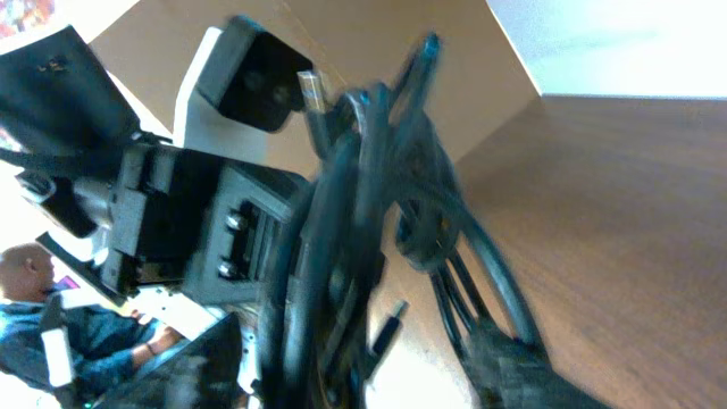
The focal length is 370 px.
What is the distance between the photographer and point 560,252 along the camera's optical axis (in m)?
0.542

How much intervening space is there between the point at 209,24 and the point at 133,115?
2.422 ft

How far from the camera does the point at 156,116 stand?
0.849 m

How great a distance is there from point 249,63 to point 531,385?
165mm

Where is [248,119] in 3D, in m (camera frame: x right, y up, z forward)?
(-0.057, 0.042, 0.186)

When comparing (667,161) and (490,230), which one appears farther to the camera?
(490,230)

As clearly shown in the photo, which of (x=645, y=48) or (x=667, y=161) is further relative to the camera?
(x=645, y=48)

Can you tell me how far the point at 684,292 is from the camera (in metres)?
0.391

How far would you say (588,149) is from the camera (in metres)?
0.686

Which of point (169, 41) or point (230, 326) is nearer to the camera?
point (230, 326)

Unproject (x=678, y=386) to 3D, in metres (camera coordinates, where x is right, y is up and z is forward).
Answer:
(0.290, -0.168, 0.334)

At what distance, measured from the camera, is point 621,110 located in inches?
28.05

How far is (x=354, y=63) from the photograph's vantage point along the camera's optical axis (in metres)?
0.916

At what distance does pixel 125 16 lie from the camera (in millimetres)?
788

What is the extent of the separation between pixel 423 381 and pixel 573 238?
30.7 centimetres

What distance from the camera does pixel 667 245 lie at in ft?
1.452

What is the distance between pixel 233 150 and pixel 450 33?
890 millimetres

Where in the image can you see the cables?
[351, 193]
